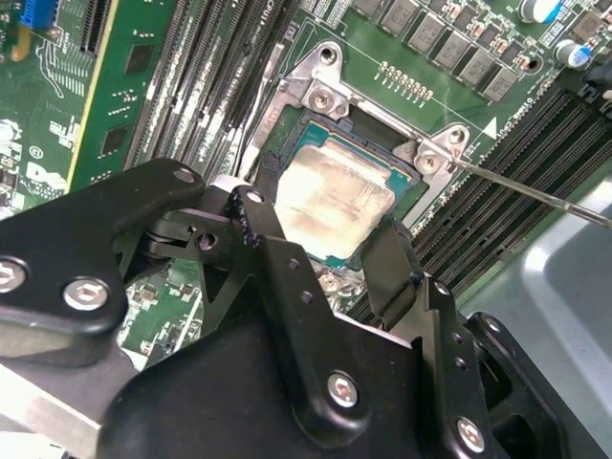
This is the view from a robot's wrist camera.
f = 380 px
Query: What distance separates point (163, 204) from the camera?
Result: Approximately 3.5 inches
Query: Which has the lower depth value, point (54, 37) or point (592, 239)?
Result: Point (54, 37)
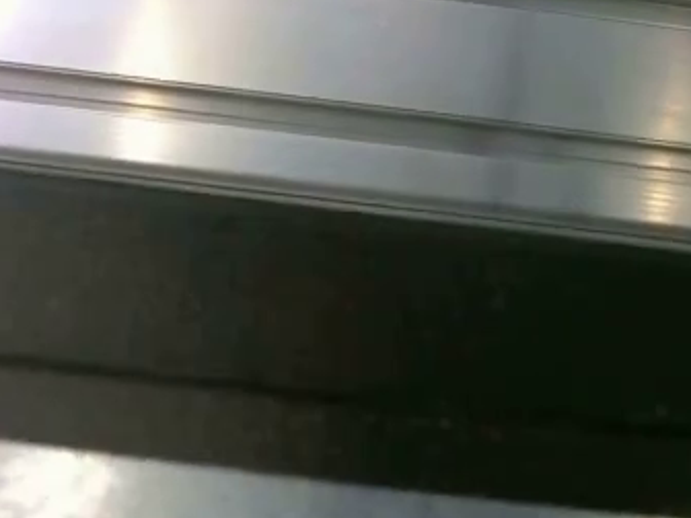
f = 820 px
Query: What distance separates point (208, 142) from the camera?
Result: Approximately 8.3 inches
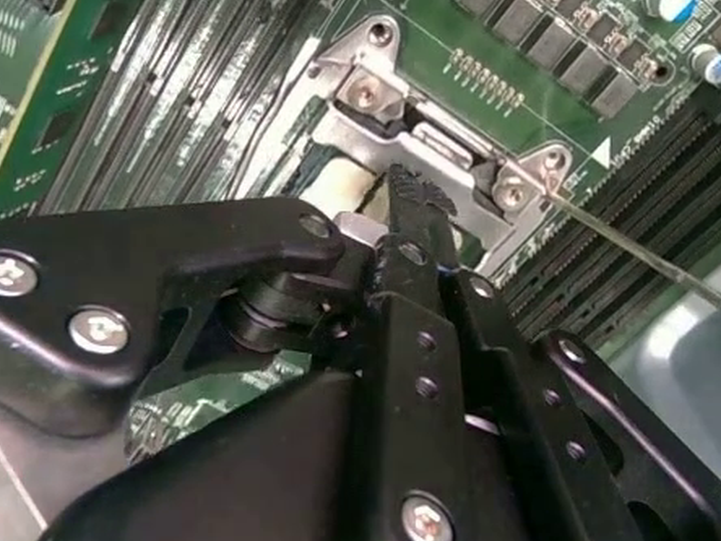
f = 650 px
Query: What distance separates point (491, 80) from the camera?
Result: Approximately 6.1 inches
